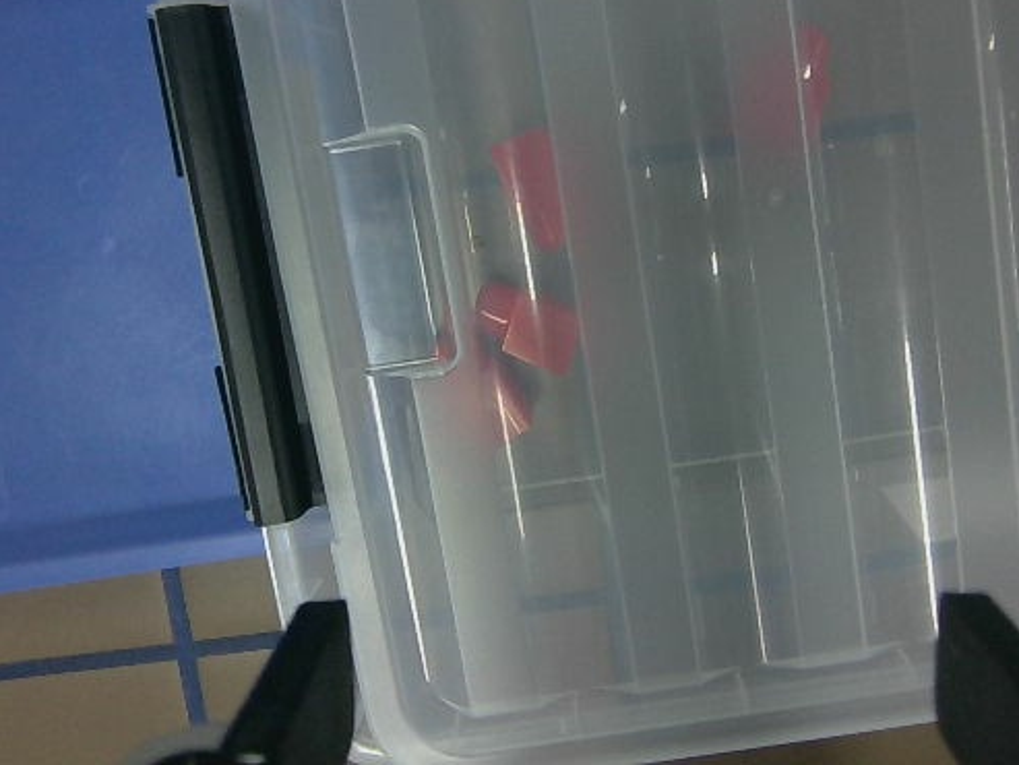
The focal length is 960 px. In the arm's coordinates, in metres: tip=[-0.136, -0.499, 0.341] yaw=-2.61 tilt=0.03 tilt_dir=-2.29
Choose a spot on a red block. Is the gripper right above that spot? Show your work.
Red block: pixel (542, 211)
Spot straight below the gripper: (572, 314)
Offset right in the image ≈ -0.014 m
Offset up in the image ≈ 0.063 m
Image right, in the arm's axes = (cos(yaw), sin(yaw)) = (cos(-2.61), sin(-2.61)) = (-0.862, -0.507)
Image up, in the arm's axes = (-sin(yaw), cos(yaw)) = (0.507, -0.862)
Move = offset right × image right + offset up × image up = -0.014 × (-0.862, -0.507) + 0.063 × (0.507, -0.862) = (0.044, -0.047) m
Goal = tip + move = (-0.136, -0.499) + (0.044, -0.047) = (-0.092, -0.546) m
Length of the move = √(0.044² + (-0.047)²) = 0.064 m
Lined up (within 0.02 m)? 0.064 ≥ 0.02, so no
